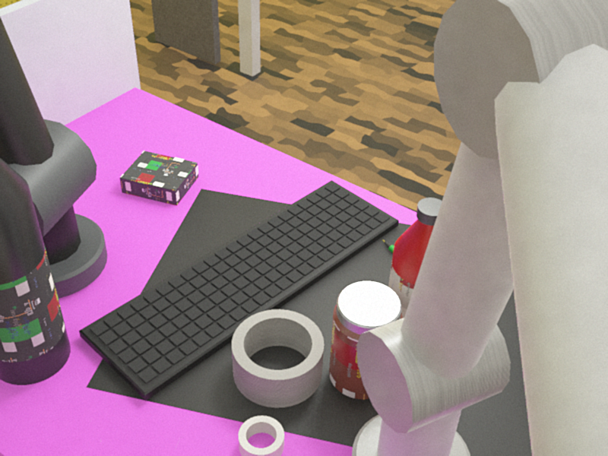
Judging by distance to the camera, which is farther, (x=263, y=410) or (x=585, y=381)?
(x=263, y=410)

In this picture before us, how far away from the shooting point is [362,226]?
1041mm

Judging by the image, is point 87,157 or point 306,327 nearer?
point 306,327

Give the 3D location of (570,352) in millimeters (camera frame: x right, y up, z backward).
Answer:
(97, -45, -275)

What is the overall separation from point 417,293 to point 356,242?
1.467 ft

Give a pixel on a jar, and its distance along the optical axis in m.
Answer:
[355,320], 0.767 m

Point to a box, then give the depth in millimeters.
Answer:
(159, 178), 1095 millimeters

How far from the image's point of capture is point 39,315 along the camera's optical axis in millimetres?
795

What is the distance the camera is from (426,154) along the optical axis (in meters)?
2.817

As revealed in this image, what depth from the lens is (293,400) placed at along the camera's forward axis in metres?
0.825

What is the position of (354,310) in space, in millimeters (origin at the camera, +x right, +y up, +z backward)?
(52, -85, -778)

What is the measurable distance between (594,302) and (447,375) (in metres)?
0.335

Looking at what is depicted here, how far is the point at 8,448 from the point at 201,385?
208 millimetres

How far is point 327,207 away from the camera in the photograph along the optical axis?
1073 millimetres

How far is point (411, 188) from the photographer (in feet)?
8.706

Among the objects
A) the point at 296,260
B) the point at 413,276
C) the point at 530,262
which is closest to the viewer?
the point at 530,262

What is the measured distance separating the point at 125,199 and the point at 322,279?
0.327 m

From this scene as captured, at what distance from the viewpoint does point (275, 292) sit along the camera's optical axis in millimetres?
939

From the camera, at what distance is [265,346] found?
0.892 meters
